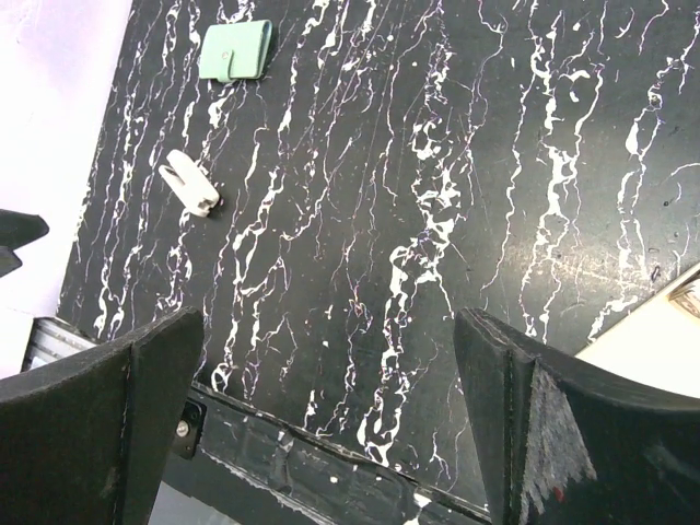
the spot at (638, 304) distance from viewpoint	34.1 centimeters
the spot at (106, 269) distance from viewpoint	65.5 centimeters
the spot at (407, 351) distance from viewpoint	42.3 centimeters
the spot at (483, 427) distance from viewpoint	12.0 centimeters
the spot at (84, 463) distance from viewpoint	8.0 centimeters
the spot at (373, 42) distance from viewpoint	48.8 centimeters
